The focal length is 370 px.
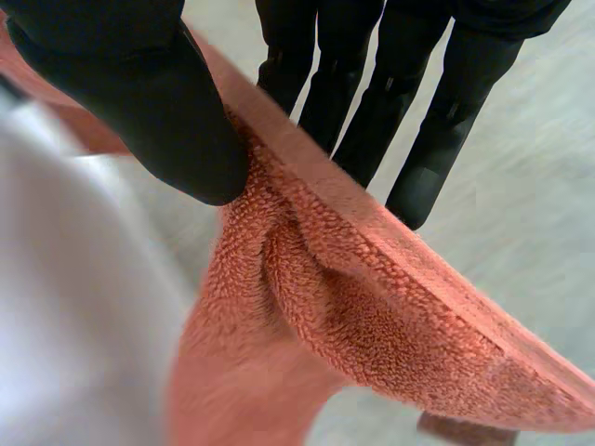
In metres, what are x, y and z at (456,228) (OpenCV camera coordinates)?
(0.231, 0.012, 0.520)

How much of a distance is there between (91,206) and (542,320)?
2.178ft

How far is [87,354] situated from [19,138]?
1.144 feet

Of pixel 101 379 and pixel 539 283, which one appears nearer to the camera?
pixel 101 379

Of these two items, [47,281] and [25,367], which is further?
[47,281]

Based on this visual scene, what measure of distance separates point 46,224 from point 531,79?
26.70 inches

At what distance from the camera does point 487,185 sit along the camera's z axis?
0.52m

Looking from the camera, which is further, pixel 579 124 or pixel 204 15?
pixel 204 15

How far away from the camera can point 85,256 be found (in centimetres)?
47.2

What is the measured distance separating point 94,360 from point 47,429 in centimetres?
8.5

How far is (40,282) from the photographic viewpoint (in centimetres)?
38.4

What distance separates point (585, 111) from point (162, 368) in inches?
25.63

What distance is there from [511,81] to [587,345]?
36.9 cm

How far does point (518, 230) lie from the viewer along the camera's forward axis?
49.9 cm

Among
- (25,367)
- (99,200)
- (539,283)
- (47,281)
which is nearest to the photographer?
(25,367)

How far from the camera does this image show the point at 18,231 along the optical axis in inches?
15.95

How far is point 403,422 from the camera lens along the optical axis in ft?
1.68

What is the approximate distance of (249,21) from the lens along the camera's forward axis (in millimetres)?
640

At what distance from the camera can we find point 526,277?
0.49 m

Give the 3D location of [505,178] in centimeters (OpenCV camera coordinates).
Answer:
(29.5, -5.8, 51.0)

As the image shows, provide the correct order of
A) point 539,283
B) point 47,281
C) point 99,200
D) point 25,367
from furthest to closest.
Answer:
point 99,200 → point 539,283 → point 47,281 → point 25,367

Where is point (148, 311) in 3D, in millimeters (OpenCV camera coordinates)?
(-201, 127, 503)

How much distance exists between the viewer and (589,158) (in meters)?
0.48
